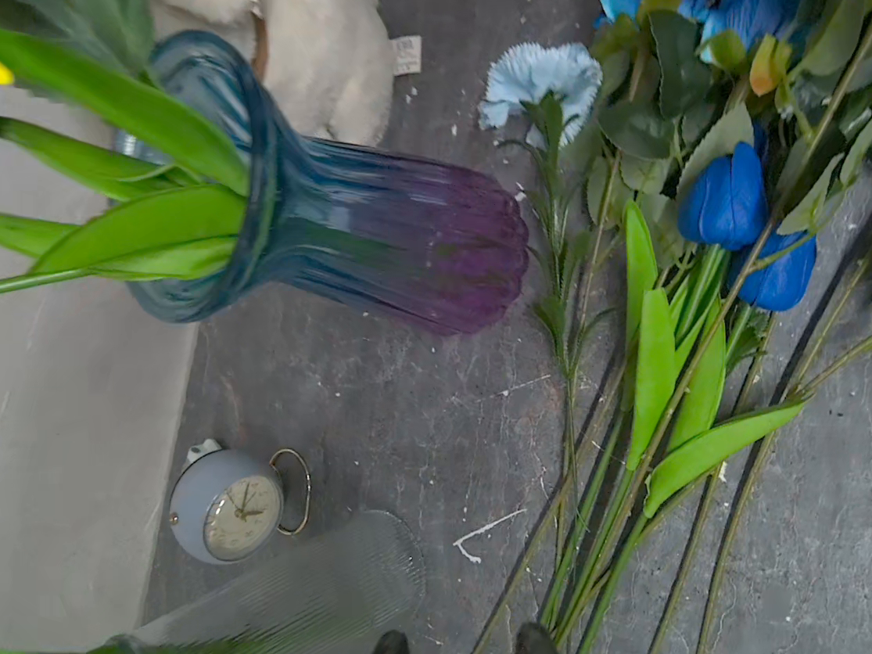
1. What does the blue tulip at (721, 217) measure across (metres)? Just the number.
0.035
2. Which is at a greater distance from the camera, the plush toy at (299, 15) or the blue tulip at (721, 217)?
plush toy
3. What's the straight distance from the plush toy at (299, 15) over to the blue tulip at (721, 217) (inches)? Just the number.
11.5
